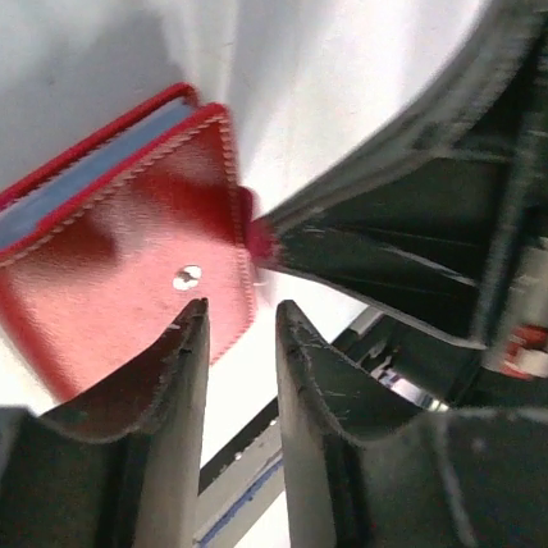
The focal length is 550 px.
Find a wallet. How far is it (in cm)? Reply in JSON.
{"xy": [109, 240], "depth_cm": 14.0}
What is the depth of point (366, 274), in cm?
17.7
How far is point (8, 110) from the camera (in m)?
0.118
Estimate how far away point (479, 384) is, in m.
0.409
